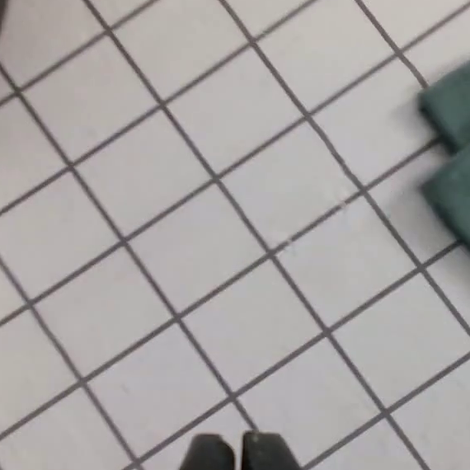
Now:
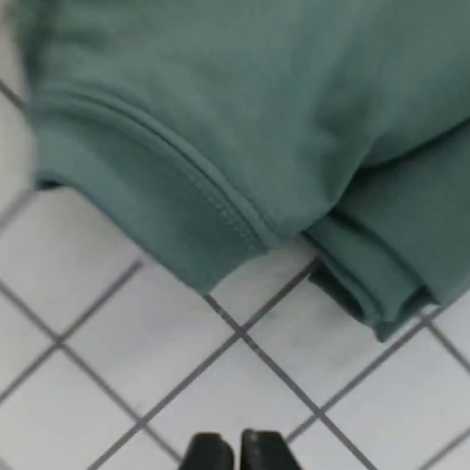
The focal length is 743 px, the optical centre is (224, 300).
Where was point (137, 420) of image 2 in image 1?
out of view
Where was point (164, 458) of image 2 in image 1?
out of view
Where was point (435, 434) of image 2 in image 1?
out of view
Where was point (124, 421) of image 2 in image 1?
out of view
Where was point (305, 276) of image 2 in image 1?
out of view
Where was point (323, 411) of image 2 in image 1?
out of view
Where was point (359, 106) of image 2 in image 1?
out of view
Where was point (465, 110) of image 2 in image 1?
out of view
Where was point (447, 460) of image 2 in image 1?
out of view
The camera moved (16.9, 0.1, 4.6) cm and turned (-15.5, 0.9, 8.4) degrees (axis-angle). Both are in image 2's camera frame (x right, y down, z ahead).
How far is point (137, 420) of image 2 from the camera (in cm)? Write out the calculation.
In image 1: out of view, so can't triangulate
Depth ≈ 26.5 cm
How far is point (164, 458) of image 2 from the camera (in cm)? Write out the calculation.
In image 1: out of view, so can't triangulate
Depth ≈ 26.8 cm
